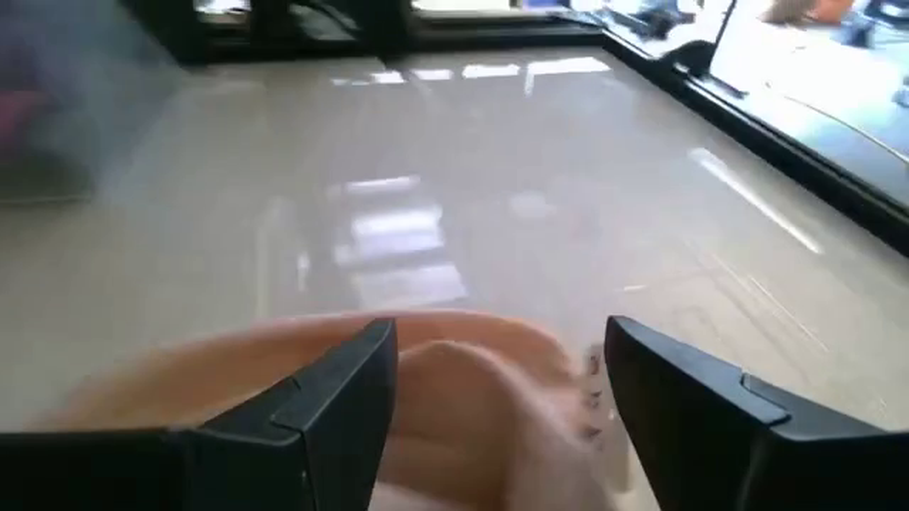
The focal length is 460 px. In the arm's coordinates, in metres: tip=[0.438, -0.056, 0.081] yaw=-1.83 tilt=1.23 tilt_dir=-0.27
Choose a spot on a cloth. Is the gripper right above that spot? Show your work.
Cloth: pixel (487, 446)
Where the gripper would land: (480, 476)
Offset right in the image ≈ 0.002 m
Offset up in the image ≈ 0.008 m
Image right, in the arm's axes = (cos(yaw), sin(yaw)) = (cos(-1.83), sin(-1.83)) = (-0.256, -0.967)
Image up, in the arm's axes = (-sin(yaw), cos(yaw)) = (0.967, -0.256)
Move = offset right × image right + offset up × image up = 0.002 × (-0.256, -0.967) + 0.008 × (0.967, -0.256) = (0.007, -0.004) m
Goal = tip + move = (0.438, -0.056) + (0.007, -0.004) = (0.445, -0.060) m
Distance to move = √(0.007² + (-0.004)²) = 0.008 m
Lined up (within 0.02 m)? 0.008 < 0.02, so yes
